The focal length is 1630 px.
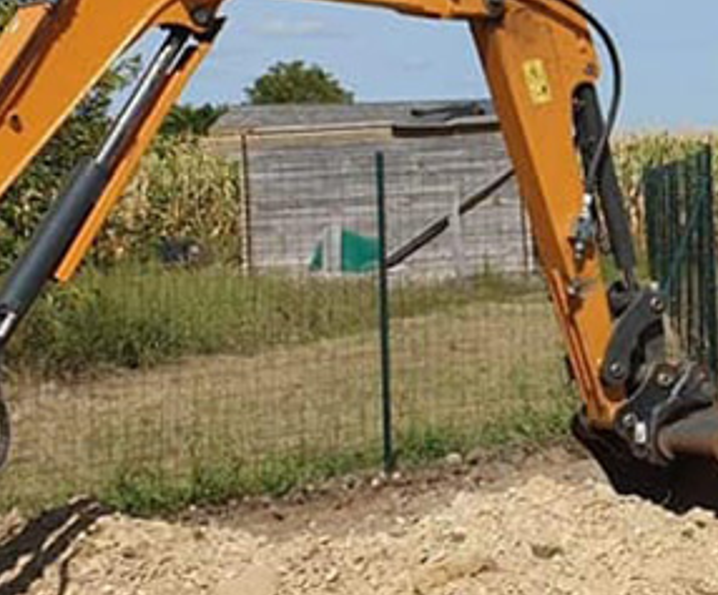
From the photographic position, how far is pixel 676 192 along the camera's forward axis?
1262cm

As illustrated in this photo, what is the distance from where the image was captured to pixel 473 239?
23.1 metres

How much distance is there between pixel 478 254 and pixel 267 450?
40.5 feet

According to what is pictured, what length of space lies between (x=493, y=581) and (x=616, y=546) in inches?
25.1

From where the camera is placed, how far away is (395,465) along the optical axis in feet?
35.2

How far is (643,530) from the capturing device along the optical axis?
6.53 meters

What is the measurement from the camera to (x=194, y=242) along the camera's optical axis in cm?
2282

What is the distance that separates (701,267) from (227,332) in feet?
14.4

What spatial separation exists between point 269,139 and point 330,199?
16.3 ft

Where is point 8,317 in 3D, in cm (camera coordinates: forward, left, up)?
(575, 121, -7)

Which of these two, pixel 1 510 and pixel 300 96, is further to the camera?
pixel 300 96

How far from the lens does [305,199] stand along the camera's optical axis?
23171 mm

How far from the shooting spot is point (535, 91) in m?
7.10

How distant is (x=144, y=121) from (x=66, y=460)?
16.3 ft

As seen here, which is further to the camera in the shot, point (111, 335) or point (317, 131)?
point (317, 131)

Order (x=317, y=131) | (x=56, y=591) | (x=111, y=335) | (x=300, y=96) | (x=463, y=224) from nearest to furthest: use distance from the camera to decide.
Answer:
(x=56, y=591)
(x=111, y=335)
(x=463, y=224)
(x=317, y=131)
(x=300, y=96)

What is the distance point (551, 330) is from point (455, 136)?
388 inches

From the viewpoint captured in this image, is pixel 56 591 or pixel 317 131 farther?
pixel 317 131

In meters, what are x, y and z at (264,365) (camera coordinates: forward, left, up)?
(14.24, 0.81, -0.59)

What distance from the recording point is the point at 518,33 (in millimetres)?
7072

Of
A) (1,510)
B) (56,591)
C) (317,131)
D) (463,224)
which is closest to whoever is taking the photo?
(56,591)

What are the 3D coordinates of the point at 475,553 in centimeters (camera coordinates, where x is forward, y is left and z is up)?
(635, -46, -100)

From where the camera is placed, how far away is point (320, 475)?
10.5 m
